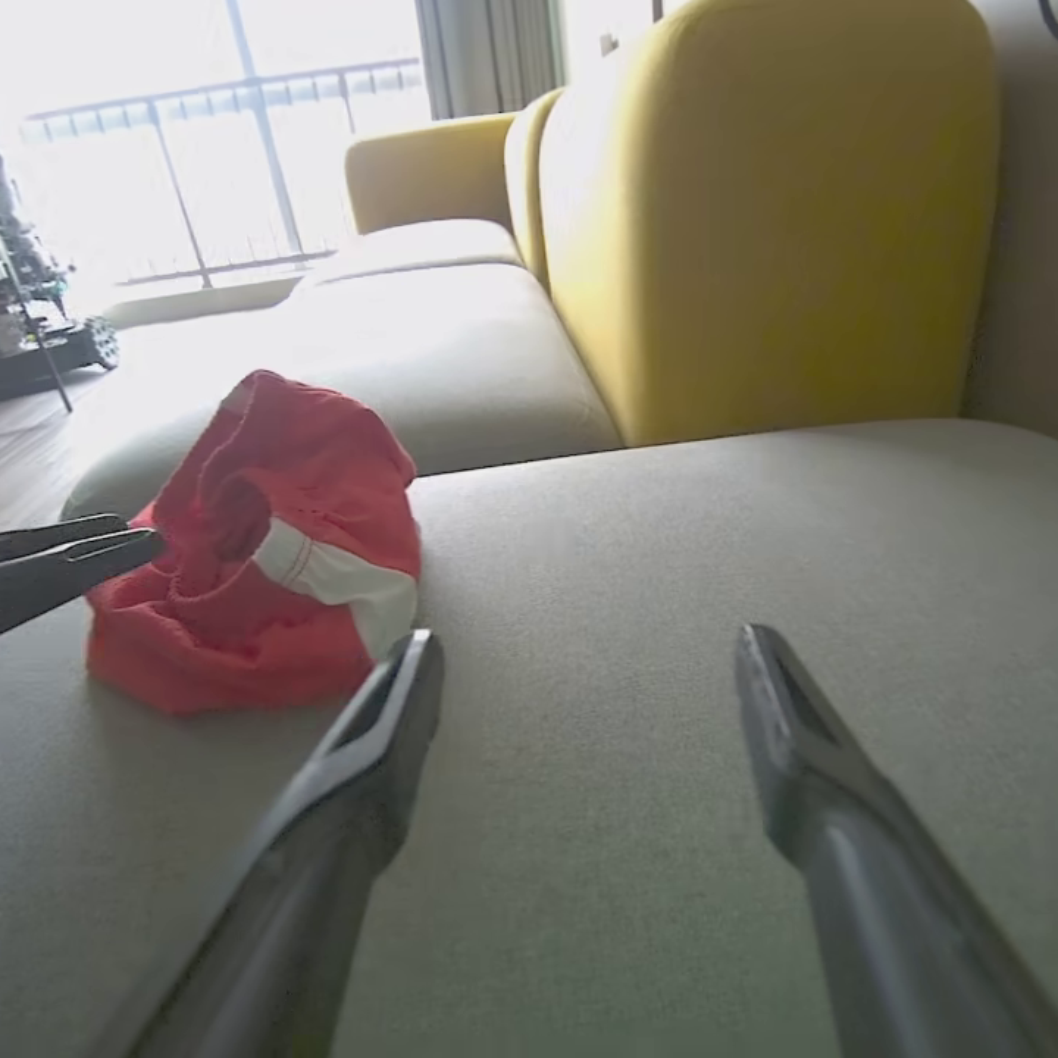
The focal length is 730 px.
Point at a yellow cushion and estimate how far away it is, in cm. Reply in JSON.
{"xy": [773, 144], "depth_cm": 53.4}
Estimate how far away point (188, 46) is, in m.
2.90
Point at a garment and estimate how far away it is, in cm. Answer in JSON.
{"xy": [271, 604], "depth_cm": 29.0}
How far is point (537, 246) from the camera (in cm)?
161.0
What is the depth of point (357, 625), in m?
0.29
